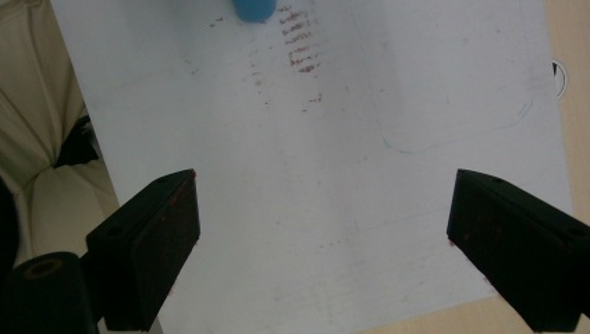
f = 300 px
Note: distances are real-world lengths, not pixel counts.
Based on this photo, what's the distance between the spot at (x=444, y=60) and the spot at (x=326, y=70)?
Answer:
13.0 cm
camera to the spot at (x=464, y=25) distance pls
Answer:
32.5 cm
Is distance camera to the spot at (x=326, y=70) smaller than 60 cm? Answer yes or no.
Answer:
yes
